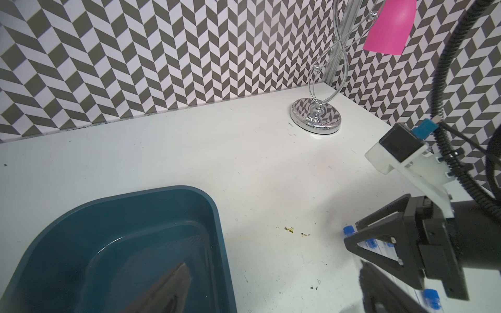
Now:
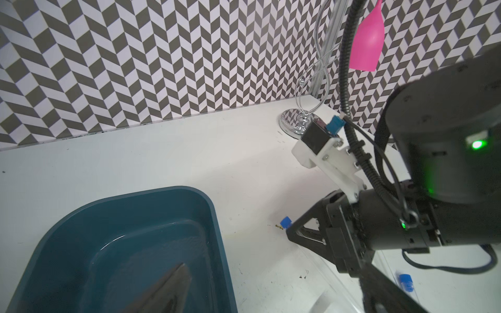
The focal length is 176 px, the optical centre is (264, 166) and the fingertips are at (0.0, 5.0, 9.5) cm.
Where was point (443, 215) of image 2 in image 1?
out of view
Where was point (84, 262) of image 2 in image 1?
[81, 264]
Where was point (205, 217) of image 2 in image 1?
[208, 218]
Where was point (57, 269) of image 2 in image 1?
[50, 273]
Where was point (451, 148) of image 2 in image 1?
out of view
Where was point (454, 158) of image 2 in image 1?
out of view
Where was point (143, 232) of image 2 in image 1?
[142, 232]
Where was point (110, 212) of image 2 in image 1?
[107, 212]
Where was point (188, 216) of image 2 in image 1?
[190, 217]
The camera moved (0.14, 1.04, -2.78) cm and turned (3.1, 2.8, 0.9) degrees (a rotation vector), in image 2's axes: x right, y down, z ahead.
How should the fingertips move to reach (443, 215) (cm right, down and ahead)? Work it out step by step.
Match in image 1: out of view, so can't triangulate
Depth by eye ≈ 12.8 cm
Right of the camera ≈ 13.1 cm
Down from the camera ≈ 3.3 cm
Offset = (right, down, depth) − fingertips = (13.1, 3.3, 12.8) − (0.0, 5.0, 9.5) = (13.1, -1.7, 3.3) cm
Between the fingers? no
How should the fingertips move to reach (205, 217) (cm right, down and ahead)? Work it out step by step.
Match in image 1: (208, 218)
Lens distortion: small
With the camera's turn undone = (208, 218) rotated by (-3.1, -2.8, -0.9) degrees = (198, 231)
Shift in y = 231 − 217 = 14 px
Pixels from centre = 231 − 166 = 65 px
Depth = (focal length × move down − pixels from centre × move ahead) / shift = (176 × 1.04 − 65 × (-2.78)) / 14 = (183.04 − (-180.7)) / 14 = 363.74 / 14 = 26.0 cm
Right of the camera ≈ -8.7 cm
Down from the camera ≈ 7.1 cm
Offset = (right, down, depth) − fingertips = (-8.7, 7.1, 26.0) − (0.0, 5.0, 9.5) = (-8.7, 2.1, 16.5) cm
Between the fingers? no
